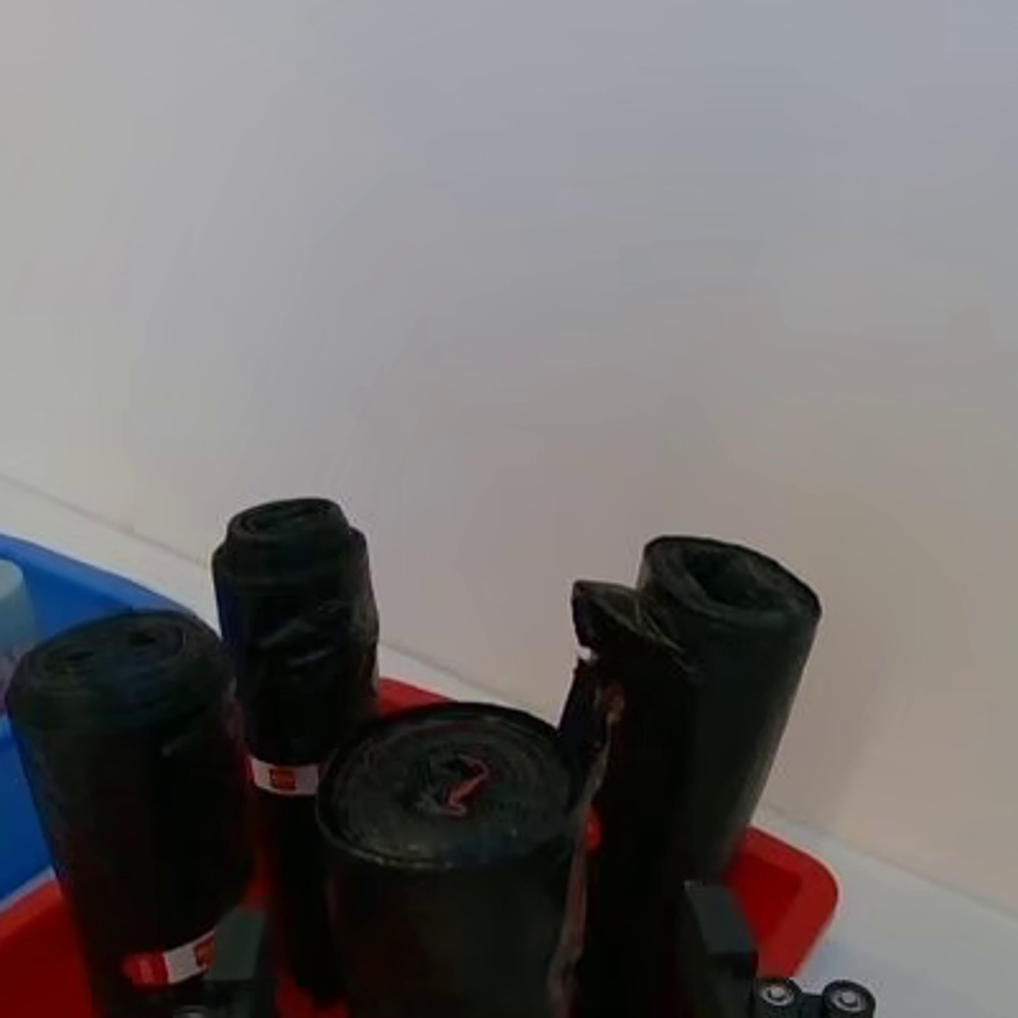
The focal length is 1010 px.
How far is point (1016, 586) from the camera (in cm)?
31.1
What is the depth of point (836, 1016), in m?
0.138
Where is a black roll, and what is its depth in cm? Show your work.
Location: (449, 813)
Opposite edges: (336, 932), (581, 900)
Apparent size = √((581 - 336)² + (932 - 900)²) = 247 px
Actual size ≈ 4.2 cm
Distance = focal length × actual size / apparent size = 1010 × 4.2 / 247 = 17.2 cm
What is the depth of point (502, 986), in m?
0.165
